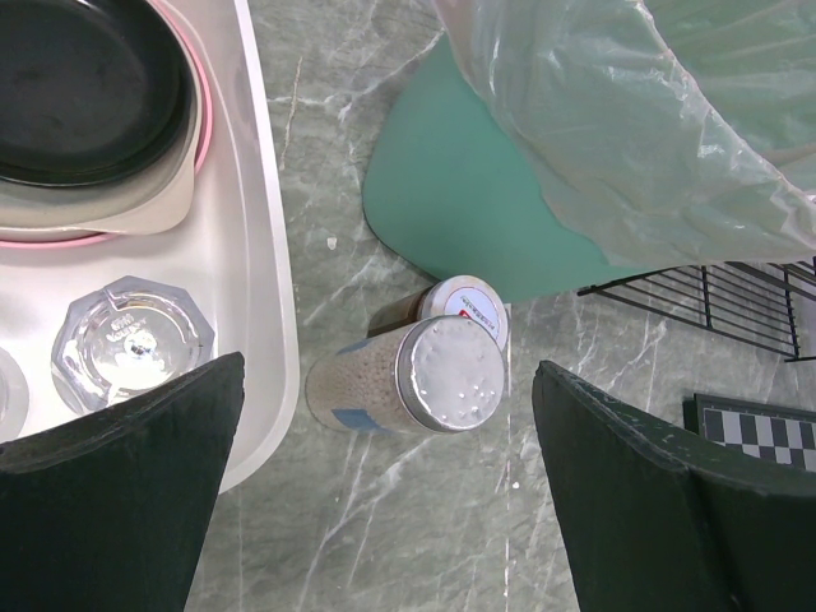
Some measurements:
What left-right shift would put the TCP in line with the white-capped jar at [429, 376] in cm?
=> 1.6 to the right
What's the depth to the white-capped jar at [429, 376] in cm?
=> 23.4
